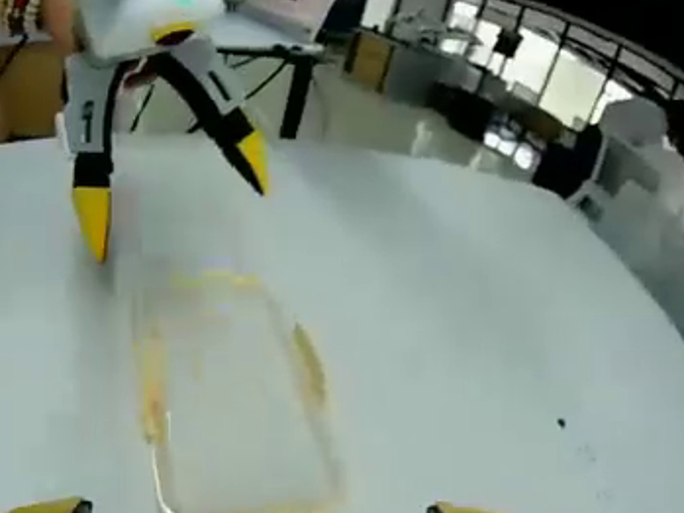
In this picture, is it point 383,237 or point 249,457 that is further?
point 383,237

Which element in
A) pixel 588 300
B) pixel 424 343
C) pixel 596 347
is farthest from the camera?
pixel 588 300

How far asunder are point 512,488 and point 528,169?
15.111 feet

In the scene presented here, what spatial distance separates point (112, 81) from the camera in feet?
0.711

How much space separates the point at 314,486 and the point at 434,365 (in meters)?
0.150

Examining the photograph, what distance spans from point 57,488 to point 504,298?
0.448 metres

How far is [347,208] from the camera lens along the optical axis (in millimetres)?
484

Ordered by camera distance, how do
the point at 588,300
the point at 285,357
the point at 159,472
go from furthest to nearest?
the point at 588,300
the point at 285,357
the point at 159,472

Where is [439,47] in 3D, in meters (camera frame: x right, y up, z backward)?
(1.439, 2.828, -5.034)

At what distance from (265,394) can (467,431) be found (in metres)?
0.152

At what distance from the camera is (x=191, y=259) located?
1.074 ft

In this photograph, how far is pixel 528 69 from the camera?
189.47 inches

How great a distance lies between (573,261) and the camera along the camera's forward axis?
63.8 cm

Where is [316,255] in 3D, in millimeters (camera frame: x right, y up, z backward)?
(-23, 1, -385)

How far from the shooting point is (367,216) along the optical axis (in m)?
0.482

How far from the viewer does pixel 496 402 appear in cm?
31.2

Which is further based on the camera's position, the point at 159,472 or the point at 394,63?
the point at 394,63

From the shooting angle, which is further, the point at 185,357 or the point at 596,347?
the point at 596,347

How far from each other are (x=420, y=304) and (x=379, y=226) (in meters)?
0.126

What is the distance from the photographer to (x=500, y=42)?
470.4cm

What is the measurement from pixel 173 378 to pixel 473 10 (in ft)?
21.066

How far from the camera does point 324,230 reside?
0.428m

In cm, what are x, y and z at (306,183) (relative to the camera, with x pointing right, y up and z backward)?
(-4.1, 9.1, -50.6)
